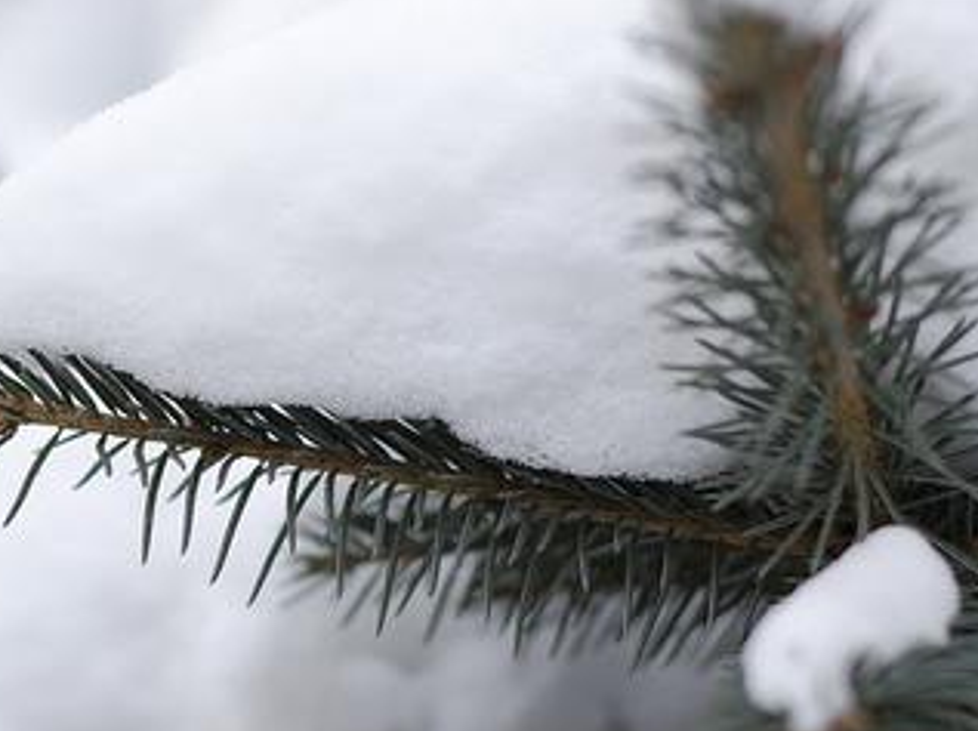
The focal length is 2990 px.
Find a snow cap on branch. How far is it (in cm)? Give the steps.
Location: (849, 627)
Edge pixels: (757, 704), (939, 553)
Size in pixels = √((939 - 757)² + (704 - 553)²) = 236 px
True size ≈ 3.7 cm
Distance = focal length × true size / size in pixels = 2990 × 3.7 / 236 = 46.9 cm
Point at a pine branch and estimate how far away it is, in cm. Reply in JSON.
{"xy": [356, 498], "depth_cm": 53.9}
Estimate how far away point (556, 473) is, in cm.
53.6
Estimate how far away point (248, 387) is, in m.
0.526
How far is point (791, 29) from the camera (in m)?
0.437
